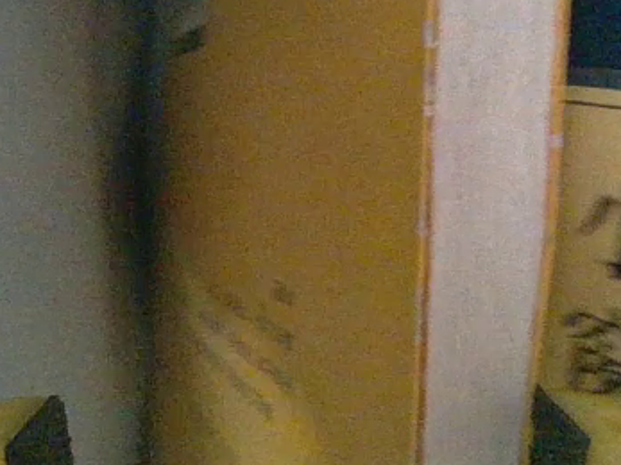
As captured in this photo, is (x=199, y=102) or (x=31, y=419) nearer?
(x=31, y=419)

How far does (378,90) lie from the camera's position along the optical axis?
81mm

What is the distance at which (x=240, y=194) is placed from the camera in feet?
0.393

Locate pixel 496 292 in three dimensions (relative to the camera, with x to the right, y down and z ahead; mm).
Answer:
(21, 6, 80)

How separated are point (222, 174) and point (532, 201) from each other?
0.207 ft

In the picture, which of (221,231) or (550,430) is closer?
(550,430)

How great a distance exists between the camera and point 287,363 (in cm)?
10.7

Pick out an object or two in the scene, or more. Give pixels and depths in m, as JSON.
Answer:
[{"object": "yellow book", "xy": [296, 181], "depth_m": 0.101}]

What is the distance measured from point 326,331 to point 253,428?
0.034 metres

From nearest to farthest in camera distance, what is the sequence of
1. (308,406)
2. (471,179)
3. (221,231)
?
(471,179), (308,406), (221,231)

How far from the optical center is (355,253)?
3.48 inches

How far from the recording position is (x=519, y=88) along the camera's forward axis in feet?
0.248

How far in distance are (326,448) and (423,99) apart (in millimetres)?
50

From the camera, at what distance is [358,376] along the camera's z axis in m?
0.090

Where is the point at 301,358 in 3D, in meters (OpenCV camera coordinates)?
(-0.001, 0.018, 0.103)

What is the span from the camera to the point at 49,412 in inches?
3.45

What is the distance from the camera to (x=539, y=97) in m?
0.077

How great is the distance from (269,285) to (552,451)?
4.6 cm
